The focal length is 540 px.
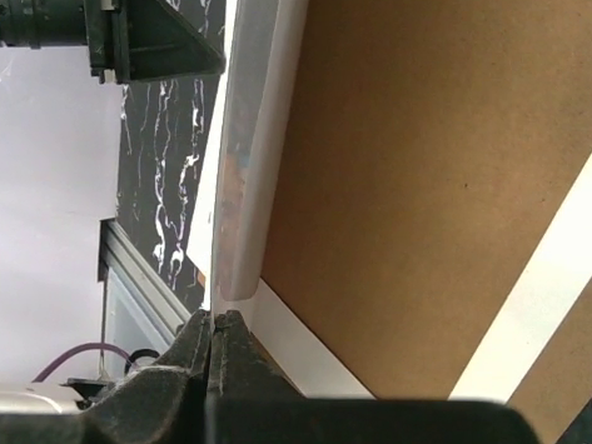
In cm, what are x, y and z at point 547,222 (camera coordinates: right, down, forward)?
(10.8, 0.1, 24.6)

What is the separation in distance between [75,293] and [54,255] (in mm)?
69

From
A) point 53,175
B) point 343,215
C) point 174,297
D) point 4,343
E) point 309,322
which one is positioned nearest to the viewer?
point 343,215

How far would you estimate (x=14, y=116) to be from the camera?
54.3 centimetres

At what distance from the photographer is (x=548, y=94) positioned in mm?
240

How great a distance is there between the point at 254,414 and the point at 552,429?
0.264 m

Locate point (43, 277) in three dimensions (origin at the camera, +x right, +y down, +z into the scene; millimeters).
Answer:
(-316, 68, 646)

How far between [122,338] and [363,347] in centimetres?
44.8

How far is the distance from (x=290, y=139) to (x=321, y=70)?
5.1cm

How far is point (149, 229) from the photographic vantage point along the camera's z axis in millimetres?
575

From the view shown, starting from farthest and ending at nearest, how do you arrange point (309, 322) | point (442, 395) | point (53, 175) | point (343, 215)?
point (53, 175)
point (309, 322)
point (343, 215)
point (442, 395)

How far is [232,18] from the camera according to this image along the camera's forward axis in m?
0.408

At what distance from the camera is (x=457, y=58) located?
27.1 centimetres

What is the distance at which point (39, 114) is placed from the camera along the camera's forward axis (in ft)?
1.831

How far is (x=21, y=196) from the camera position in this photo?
0.585 m

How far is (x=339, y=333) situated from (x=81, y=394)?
0.209 meters

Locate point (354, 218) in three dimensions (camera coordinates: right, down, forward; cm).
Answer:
(3.4, -0.2, 33.4)

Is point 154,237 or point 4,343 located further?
point 4,343

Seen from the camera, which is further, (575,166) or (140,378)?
(575,166)

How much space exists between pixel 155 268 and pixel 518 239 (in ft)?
1.349

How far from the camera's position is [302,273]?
1.238ft

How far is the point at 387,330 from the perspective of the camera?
1.060ft

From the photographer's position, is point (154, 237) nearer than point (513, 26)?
No
